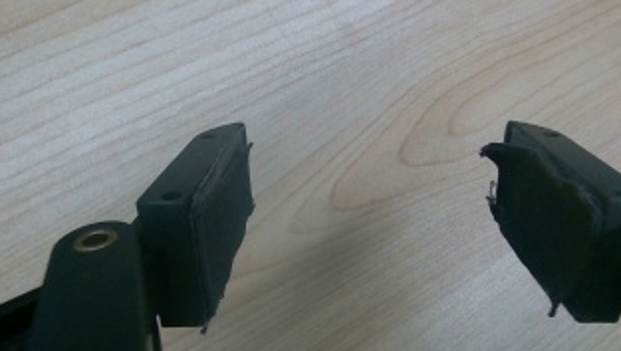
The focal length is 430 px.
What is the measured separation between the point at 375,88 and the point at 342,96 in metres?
0.013

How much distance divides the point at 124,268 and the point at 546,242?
0.255 ft

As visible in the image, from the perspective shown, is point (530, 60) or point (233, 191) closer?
point (233, 191)

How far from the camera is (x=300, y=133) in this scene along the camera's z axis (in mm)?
153

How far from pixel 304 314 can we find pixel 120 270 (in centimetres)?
8.3

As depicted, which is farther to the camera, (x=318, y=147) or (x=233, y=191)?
(x=318, y=147)

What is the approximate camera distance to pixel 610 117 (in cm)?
15.6

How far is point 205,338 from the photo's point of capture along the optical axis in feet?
0.456

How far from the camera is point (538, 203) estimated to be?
86 mm

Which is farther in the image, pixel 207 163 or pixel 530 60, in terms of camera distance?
pixel 530 60

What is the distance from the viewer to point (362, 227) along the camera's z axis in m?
0.146

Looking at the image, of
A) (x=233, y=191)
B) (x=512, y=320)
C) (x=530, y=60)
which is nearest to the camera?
(x=233, y=191)

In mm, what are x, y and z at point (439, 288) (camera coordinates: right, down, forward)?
(43, 38, 142)

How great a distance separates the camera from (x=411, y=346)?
5.45 inches

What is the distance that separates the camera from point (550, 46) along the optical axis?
0.162 meters

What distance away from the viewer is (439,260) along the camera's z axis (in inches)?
5.67

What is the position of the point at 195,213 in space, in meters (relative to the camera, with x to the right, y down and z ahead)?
(-0.020, 0.006, 0.076)

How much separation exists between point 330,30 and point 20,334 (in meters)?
0.132

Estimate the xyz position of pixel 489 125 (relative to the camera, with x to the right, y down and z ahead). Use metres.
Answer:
(0.066, -0.018, 0.154)

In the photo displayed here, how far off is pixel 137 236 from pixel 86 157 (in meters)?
0.088

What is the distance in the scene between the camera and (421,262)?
144 mm

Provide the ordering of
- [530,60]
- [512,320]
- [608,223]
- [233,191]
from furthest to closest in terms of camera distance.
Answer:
[530,60] → [512,320] → [233,191] → [608,223]

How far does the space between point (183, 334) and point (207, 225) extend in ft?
0.244
